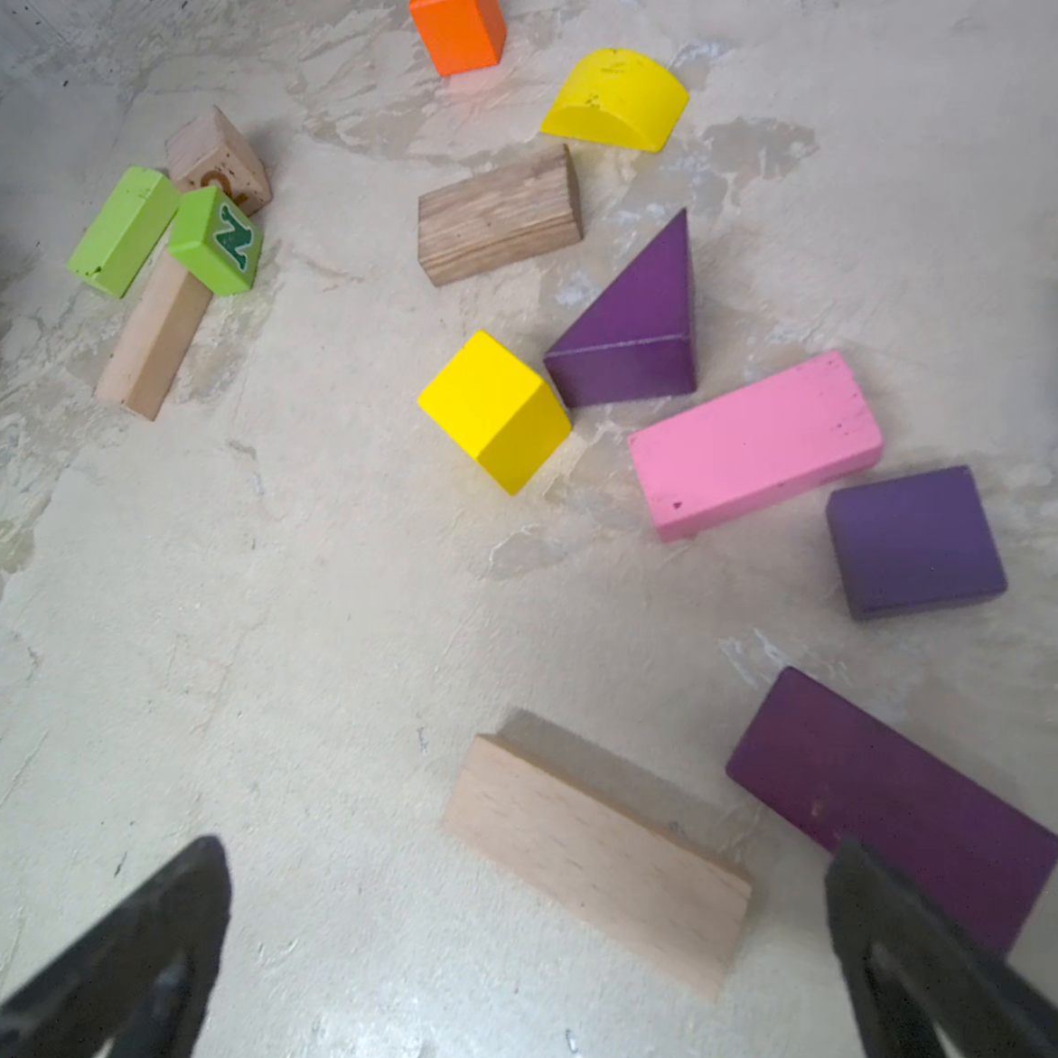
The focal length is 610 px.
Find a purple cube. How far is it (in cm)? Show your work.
Pixel: (915, 551)
Edges: (902, 477), (928, 609)
Apparent size = √((928 − 902)² + (609 − 477)²) = 135 px
Real size ≈ 3.0 cm
Depth = focal length × real size ÷ apparent size = 610 × 3.0 ÷ 135 = 13.6 cm
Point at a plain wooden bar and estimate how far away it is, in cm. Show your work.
Pixel: (614, 867)
Edges: (457, 783), (737, 941)
Apparent size = √((737 − 457)² + (941 − 783)²) = 322 px
Real size ≈ 7.6 cm
Depth = focal length × real size ÷ apparent size = 610 × 7.6 ÷ 322 = 14.4 cm
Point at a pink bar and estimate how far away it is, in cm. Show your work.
Pixel: (777, 438)
Edges: (733, 391), (776, 502)
Apparent size = √((776 − 733)² + (502 − 391)²) = 119 px
Real size ≈ 3.2 cm
Depth = focal length × real size ÷ apparent size = 610 × 3.2 ÷ 119 = 16.4 cm
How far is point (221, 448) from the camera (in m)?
0.255
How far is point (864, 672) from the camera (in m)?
0.156
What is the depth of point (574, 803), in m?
0.155
